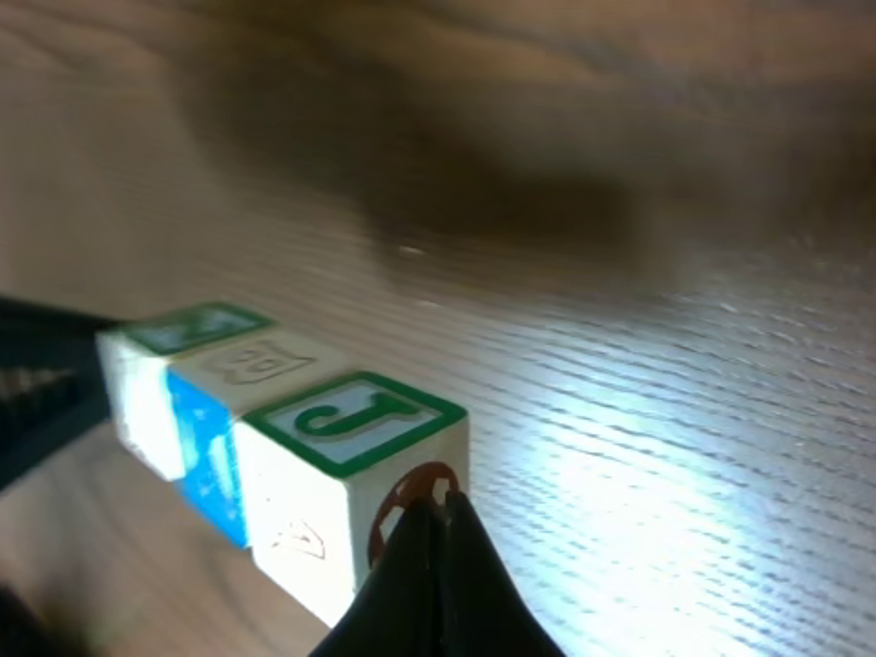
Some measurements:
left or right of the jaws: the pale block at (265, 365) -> left
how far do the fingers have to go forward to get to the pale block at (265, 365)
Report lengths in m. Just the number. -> 0.042
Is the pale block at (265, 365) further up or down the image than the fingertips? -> up
